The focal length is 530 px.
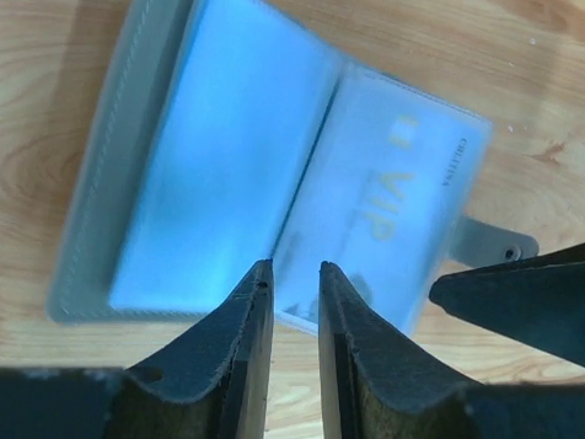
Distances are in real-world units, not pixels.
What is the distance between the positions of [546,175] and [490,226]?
5.6cm

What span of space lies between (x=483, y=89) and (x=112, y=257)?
0.171m

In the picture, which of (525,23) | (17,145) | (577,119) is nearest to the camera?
(17,145)

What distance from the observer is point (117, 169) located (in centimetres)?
15.5

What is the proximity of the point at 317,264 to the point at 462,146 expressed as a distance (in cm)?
6.7

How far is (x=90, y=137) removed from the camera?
158 millimetres

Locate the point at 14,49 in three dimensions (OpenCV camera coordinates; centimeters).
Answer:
(-7.6, -4.6, 14.4)

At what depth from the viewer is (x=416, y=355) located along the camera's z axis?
85 mm

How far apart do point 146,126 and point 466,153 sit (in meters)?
0.111

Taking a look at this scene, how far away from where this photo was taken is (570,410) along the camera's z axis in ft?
0.104

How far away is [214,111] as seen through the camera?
0.153 m

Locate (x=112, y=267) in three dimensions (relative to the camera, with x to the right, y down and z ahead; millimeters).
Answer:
(-54, 14, 161)

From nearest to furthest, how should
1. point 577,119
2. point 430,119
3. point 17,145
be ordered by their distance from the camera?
point 17,145 < point 430,119 < point 577,119

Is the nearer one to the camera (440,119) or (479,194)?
(440,119)

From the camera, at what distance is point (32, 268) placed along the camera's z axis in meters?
0.162

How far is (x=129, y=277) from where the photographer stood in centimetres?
15.7

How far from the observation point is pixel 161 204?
15.5cm

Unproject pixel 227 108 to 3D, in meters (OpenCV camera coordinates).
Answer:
(-0.019, -0.032, 0.155)

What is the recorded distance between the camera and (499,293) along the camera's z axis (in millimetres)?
175

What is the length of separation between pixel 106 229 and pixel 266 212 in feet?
0.161

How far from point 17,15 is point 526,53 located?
0.208 metres

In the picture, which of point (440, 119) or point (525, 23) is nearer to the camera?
point (440, 119)
